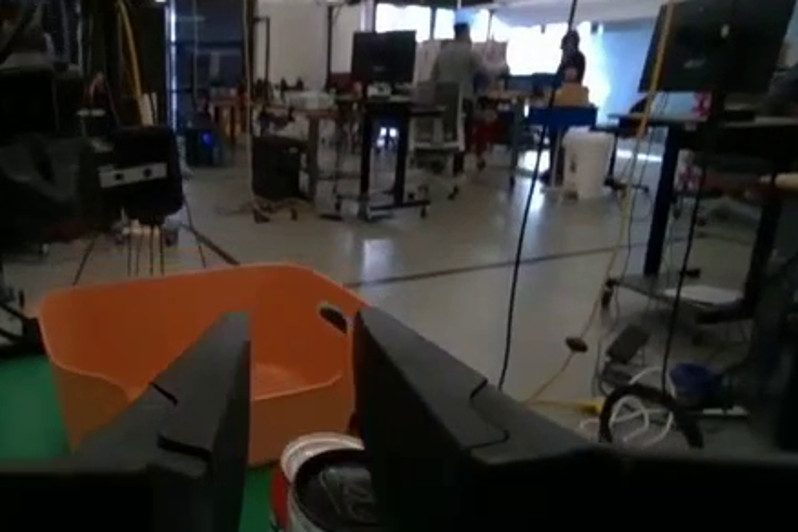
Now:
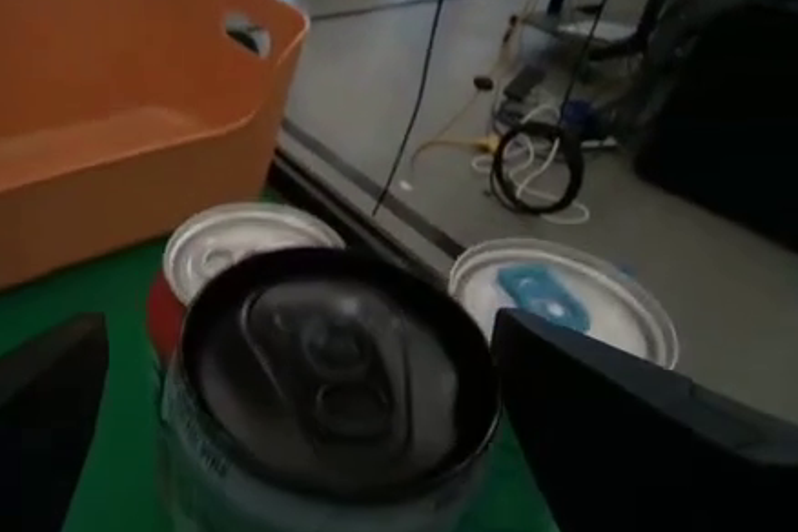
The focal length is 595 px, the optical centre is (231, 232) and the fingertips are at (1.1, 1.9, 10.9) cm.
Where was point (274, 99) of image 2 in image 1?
[353, 365]
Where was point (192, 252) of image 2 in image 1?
[296, 456]
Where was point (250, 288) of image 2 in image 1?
[323, 465]
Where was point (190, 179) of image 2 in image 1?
[292, 419]
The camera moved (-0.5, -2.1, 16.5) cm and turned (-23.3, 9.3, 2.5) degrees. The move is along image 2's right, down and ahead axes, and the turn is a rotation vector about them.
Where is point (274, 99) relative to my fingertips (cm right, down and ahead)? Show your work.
In image 1: (353, 365)
Lens distortion: small, but the shift is too small to rely on once the turn is undone
Estimated depth ≈ 33.8 cm
Right of the camera = (x - centre x) · depth / focal length = (274 - 231) · 33.8 / 595 = 2.4 cm
Down from the camera = (y - centre y) · depth / focal length = (99 - 232) · 33.8 / 595 = -7.6 cm
Offset = (right, down, depth) - fingertips = (2.4, -7.6, 33.8) - (1.1, 1.9, 10.9) = (1.3, -9.5, 22.9) cm
Is that point where the fingertips would close? no
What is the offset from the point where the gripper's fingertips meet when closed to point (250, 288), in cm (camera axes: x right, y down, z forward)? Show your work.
In image 1: (323, 465)
Lens distortion: small
Corrected for the turn = (323, 465) rotated by (23.3, -9.3, -2.5) degrees = (226, 209)
Parallax in y = 209 - 288 = -79 px
Pixels from centre = 209 - 232 = -23 px
Depth = (focal length · move down - pixels from centre · move ahead) / parallax = (595 · (-2.1) - (-23) · 16.5) / (-79) = (-1249.5 - (-379.5)) / (-79) = -870 / (-79) = 11.0 cm
Right of the camera = (x - centre x) · depth / focal length = (250 - 231) · 11.0 / 595 = 0.4 cm
Down from the camera = (y - centre y) · depth / focal length = (288 - 232) · 11.0 / 595 = 1.0 cm
Offset = (right, down, depth) - fingertips = (0.4, 1.0, 11.0) - (1.1, 1.9, 10.9) = (-0.7, -0.9, 0.1) cm
Is that point where the fingertips would close? yes
